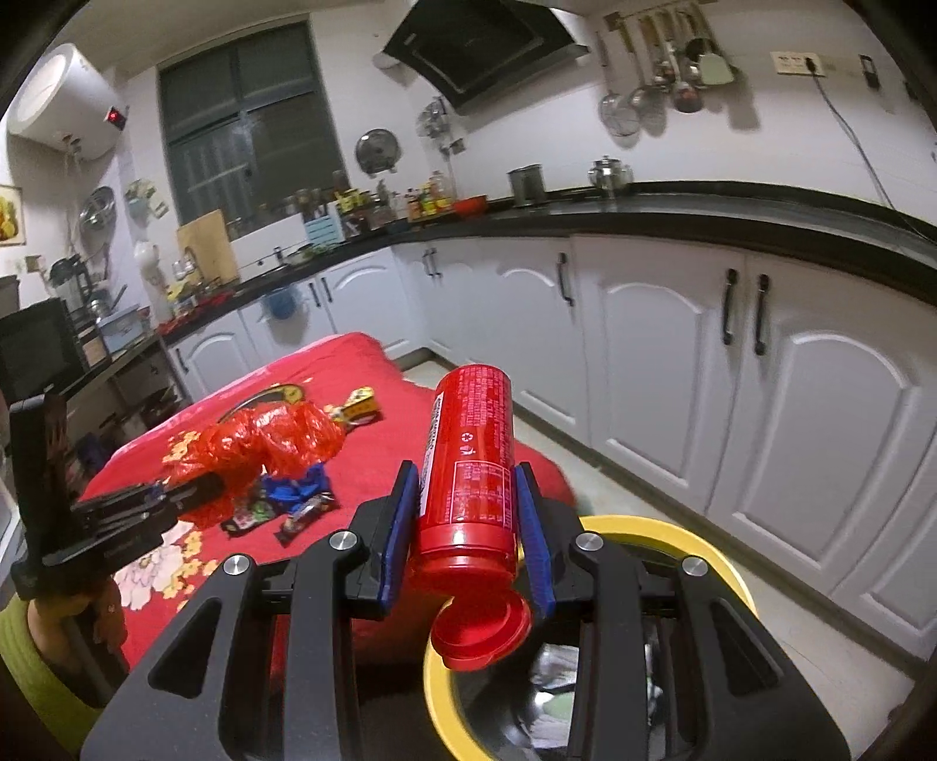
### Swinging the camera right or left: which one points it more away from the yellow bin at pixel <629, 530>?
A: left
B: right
A

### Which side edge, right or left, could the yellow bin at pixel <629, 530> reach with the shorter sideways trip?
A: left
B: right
B

